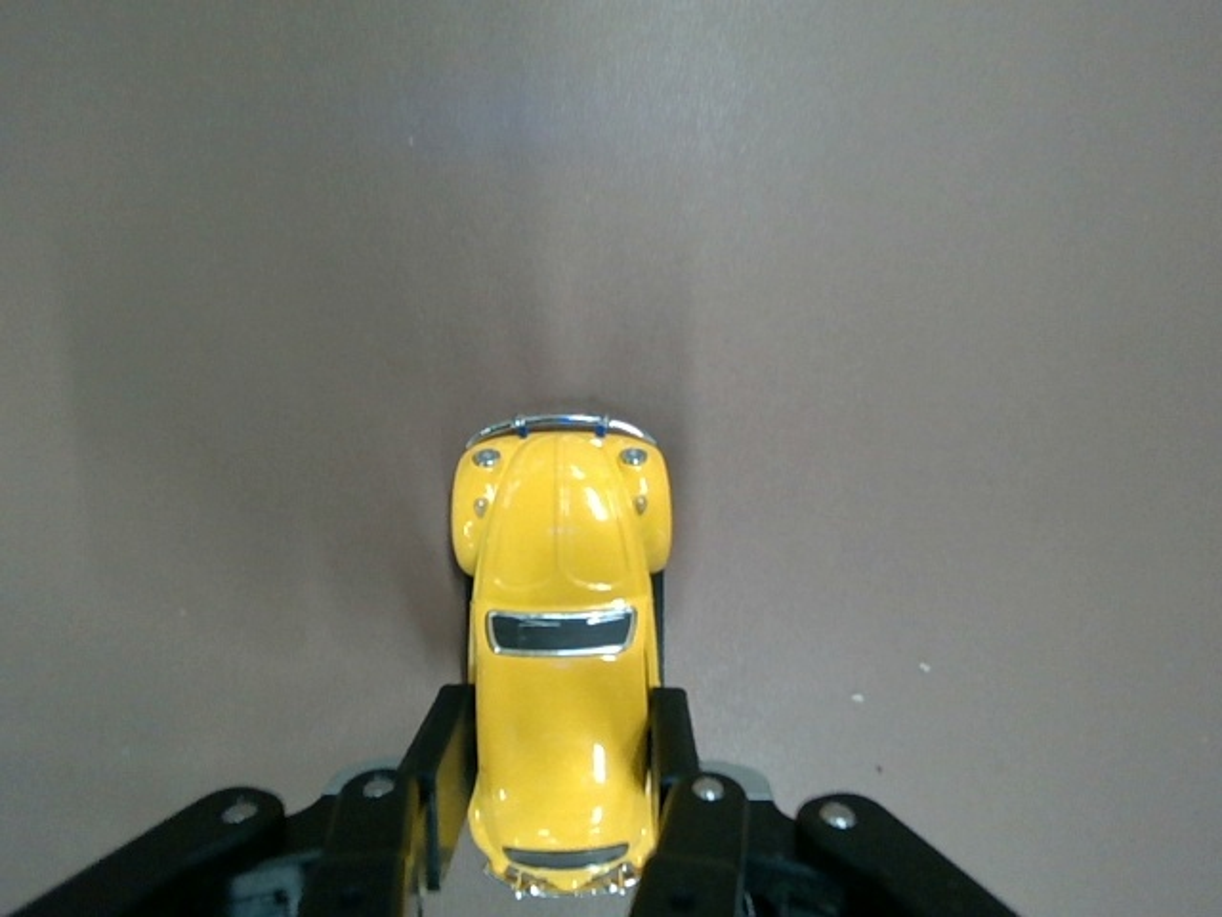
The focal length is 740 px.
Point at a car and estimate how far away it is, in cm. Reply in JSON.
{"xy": [562, 495], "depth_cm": 14.7}
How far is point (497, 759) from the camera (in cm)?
14.6
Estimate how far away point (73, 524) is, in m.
0.16
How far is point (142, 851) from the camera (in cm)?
10.2
